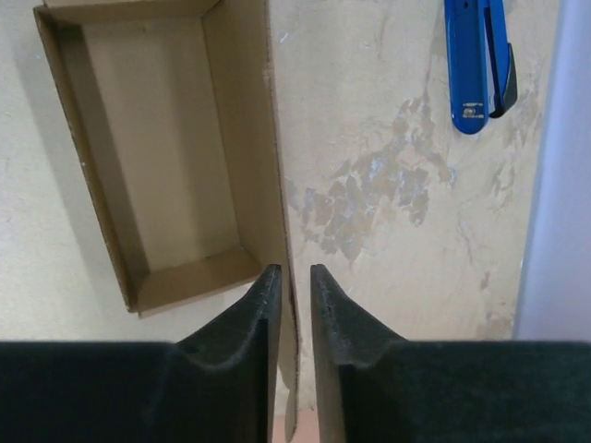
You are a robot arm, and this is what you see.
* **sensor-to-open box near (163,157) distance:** 28.3 cm
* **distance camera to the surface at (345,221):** 37.0 cm
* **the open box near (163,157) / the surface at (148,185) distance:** 2.3 cm
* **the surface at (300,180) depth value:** 33.7 cm
